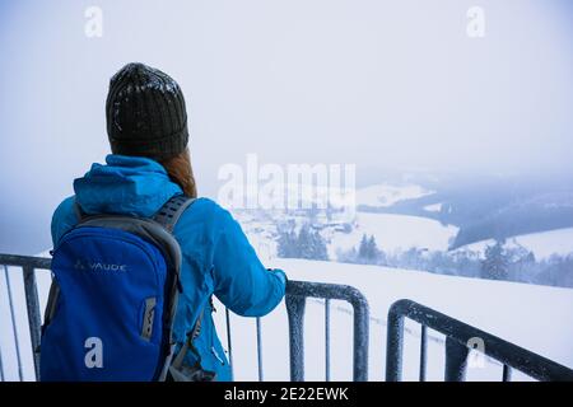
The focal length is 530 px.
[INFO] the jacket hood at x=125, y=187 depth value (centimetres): 127
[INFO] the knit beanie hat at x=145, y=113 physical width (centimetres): 21
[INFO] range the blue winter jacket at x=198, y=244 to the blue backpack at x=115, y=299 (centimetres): 23
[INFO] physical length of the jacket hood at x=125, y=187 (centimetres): 25
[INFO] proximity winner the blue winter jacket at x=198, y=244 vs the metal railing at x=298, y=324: blue winter jacket
